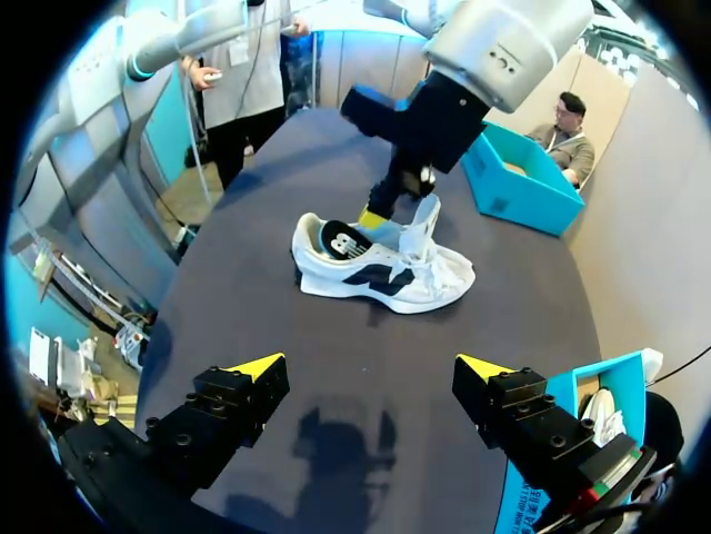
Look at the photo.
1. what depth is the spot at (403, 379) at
12 inches
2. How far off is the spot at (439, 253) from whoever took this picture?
14 inches
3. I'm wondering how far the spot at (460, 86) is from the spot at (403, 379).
14 inches
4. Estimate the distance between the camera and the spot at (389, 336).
14 inches
